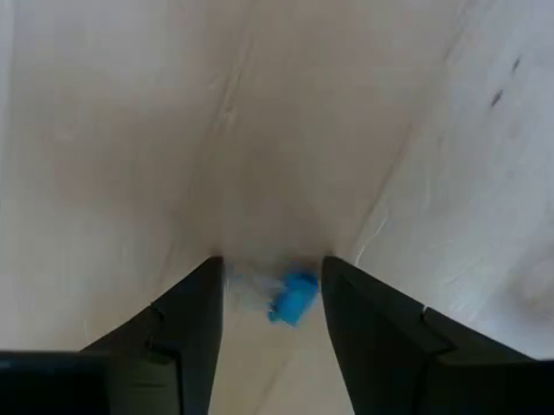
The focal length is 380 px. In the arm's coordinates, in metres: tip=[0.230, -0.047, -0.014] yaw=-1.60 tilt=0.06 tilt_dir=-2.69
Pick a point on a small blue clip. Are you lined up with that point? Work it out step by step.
Small blue clip: pixel (293, 299)
Where the gripper would land: (260, 265)
Gap right in the image ≈ 0.009 m
Gap up in the image ≈ -0.010 m
Image right, in the arm's axes = (cos(yaw), sin(yaw)) = (cos(-1.60), sin(-1.60)) = (-0.029, -1.000)
Image up, in the arm's axes = (-sin(yaw), cos(yaw)) = (1.000, -0.029)
Move = gap right × image right + gap up × image up = 0.009 × (-0.029, -1.000) + (-0.010) × (1.000, -0.029) = (-0.010, -0.009) m
Target = tip + move = (0.230, -0.047) + (-0.010, -0.009) = (0.220, -0.056) m
Distance to move = √((-0.010)² + (-0.009)²) = 0.013 m
Lined up (within 0.02 m)? 0.013 < 0.02, so yes
